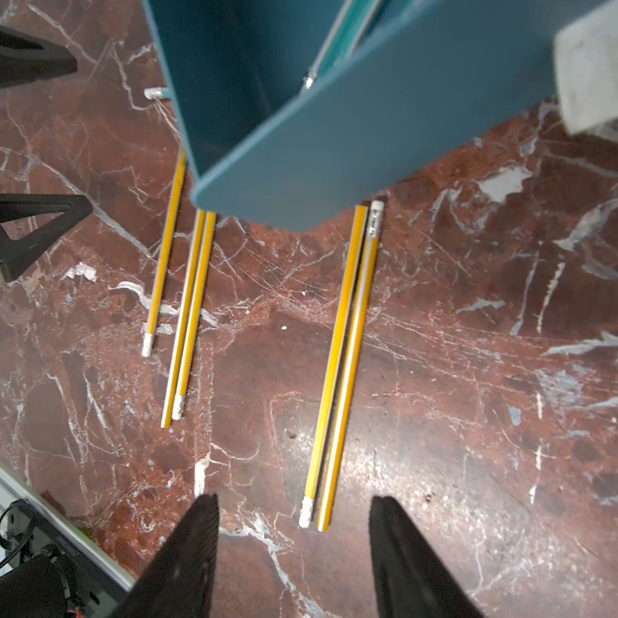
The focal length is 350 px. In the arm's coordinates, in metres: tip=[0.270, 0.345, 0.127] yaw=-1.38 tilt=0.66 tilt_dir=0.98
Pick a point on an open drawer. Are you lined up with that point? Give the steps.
Open drawer: pixel (344, 135)
Where the gripper would land, going straight down: (394, 402)
Error right in the image ≈ 0.015 m (measured parallel to the ground, though from here the point appears left of the landing spot)
Error up in the image ≈ 0.091 m
Image right, in the arm's axes = (cos(yaw), sin(yaw)) = (cos(-1.38), sin(-1.38)) = (0.190, -0.982)
Image up, in the arm's axes = (-sin(yaw), cos(yaw)) = (0.982, 0.190)
Move = error right × image right + error up × image up = 0.015 × (0.190, -0.982) + 0.091 × (0.982, 0.190) = (0.092, 0.003) m
New position = tip + move = (0.270, 0.345) + (0.092, 0.003) = (0.362, 0.348) m
Distance to move = √(0.092² + 0.003²) = 0.092 m
Lined up (within 0.02 m)? 0.092 ≥ 0.02, so no
